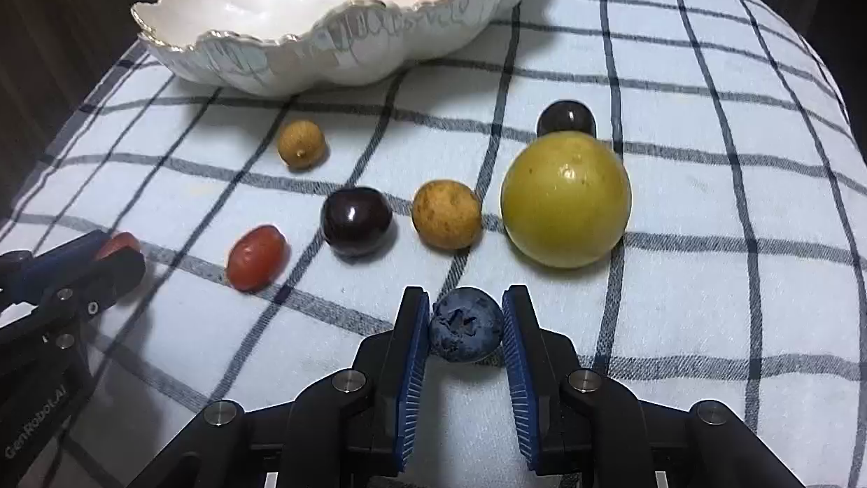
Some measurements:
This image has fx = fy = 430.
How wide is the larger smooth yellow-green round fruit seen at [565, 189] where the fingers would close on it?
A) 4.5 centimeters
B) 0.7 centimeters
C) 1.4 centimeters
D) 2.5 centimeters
A
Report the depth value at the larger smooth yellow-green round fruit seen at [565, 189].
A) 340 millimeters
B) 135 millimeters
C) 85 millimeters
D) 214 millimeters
B
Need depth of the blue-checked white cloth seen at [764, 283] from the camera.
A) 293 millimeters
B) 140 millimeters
B
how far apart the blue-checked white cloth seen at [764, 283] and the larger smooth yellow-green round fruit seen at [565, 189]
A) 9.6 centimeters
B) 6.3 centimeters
A
